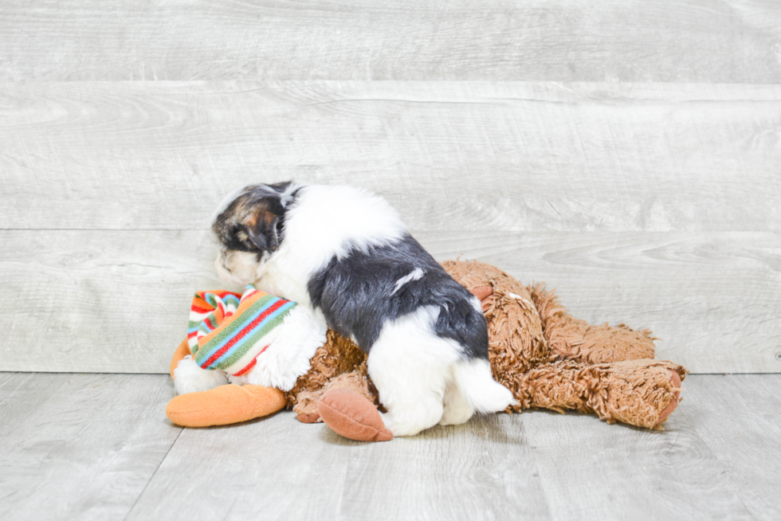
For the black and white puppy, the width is 98 millimetres.
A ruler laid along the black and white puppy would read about 280 millimetres.
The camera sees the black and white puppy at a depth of 707 millimetres.
